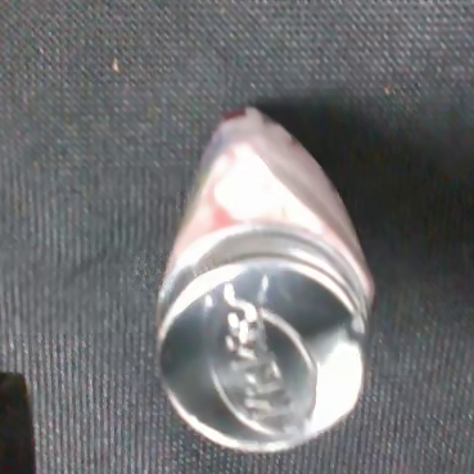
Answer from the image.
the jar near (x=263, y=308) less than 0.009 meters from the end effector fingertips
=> No.
